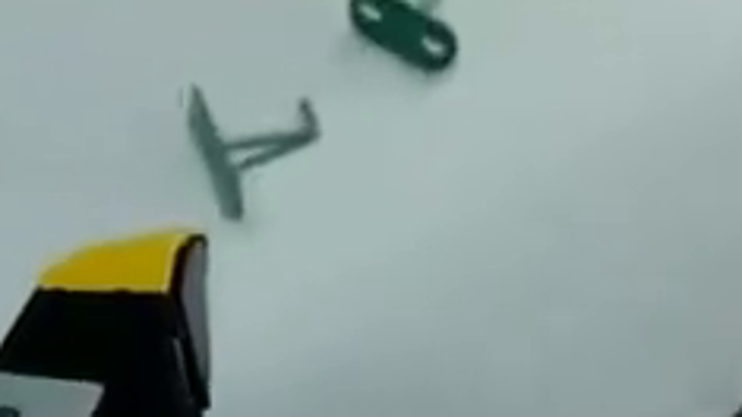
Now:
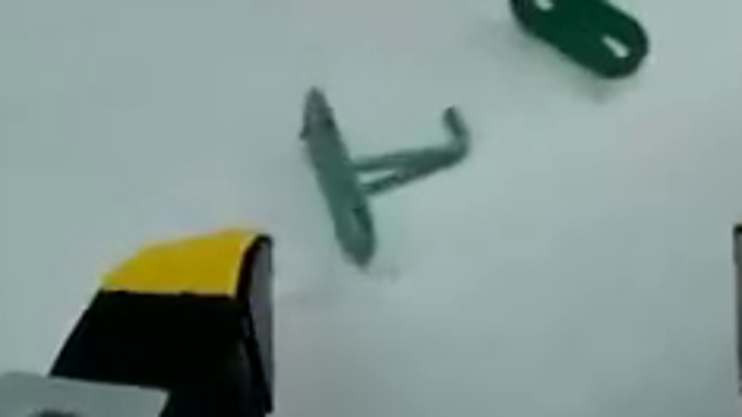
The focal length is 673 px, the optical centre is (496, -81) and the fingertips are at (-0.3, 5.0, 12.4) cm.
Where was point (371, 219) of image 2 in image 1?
[240, 189]
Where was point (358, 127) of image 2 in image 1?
[227, 114]
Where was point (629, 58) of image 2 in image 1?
[444, 55]
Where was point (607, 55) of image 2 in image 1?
[426, 53]
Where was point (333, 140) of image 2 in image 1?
[208, 126]
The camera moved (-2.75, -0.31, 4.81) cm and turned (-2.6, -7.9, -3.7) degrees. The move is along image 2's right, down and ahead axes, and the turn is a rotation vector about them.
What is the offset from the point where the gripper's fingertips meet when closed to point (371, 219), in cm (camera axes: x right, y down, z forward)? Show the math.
Match in image 1: (240, 189)
Lens distortion: too large to triangulate
Estimated depth ≈ 14.9 cm
Right of the camera ≈ -3.0 cm
Down from the camera ≈ 7.2 cm
Offset = (right, down, depth) − fingertips = (-3.0, 7.2, 14.9) − (-0.3, 5.0, 12.4) = (-2.7, 2.2, 2.5) cm
Between the fingers? no
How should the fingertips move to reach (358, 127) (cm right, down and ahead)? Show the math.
Match in image 1: (227, 114)
Lens distortion: too large to triangulate
Estimated depth ≈ 17.2 cm
Right of the camera ≈ -3.7 cm
Down from the camera ≈ 5.6 cm
Offset = (right, down, depth) − fingertips = (-3.7, 5.6, 17.2) − (-0.3, 5.0, 12.4) = (-3.4, 0.6, 4.8) cm
Between the fingers? no
